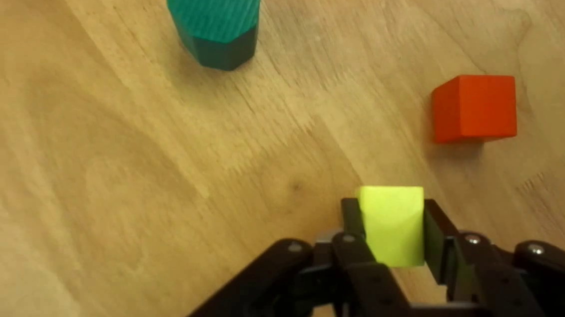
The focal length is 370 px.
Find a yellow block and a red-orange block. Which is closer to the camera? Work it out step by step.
Yellow block: pixel (392, 229), depth ≈ 14.8 cm
Red-orange block: pixel (482, 108), depth ≈ 18.7 cm
Comparison: 14.8 < 18.7
Closer to the camera: yellow block
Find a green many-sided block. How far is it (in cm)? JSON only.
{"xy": [217, 34], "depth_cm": 15.4}
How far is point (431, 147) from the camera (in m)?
0.213
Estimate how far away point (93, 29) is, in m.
0.180
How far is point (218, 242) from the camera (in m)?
0.190
